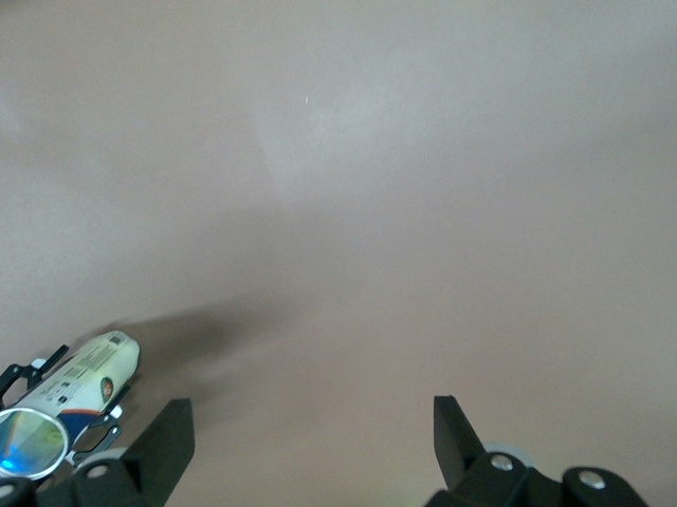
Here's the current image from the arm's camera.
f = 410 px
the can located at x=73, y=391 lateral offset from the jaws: left: 26.3 cm
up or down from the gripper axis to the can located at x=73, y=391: down
